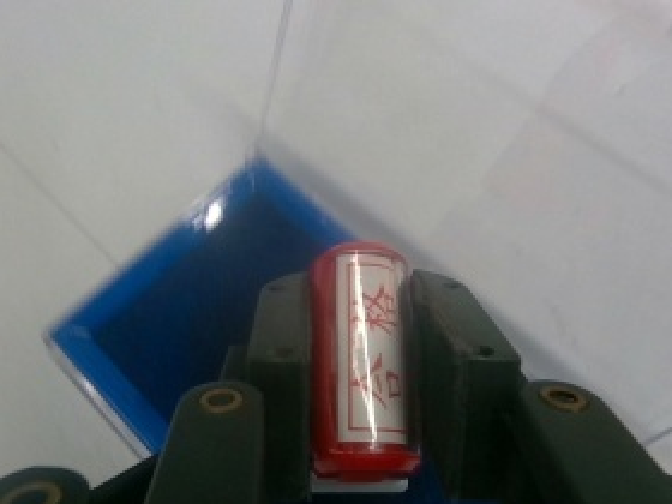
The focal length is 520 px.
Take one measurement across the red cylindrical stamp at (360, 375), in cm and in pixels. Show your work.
Real size ≈ 4.5 cm
Edges: (352, 243), (367, 480)
Size in the image = sqrt((367 - 352)^2 + (480 - 243)^2) = 237 px
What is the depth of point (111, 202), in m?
0.18
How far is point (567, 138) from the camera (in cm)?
18.9
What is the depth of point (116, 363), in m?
0.14
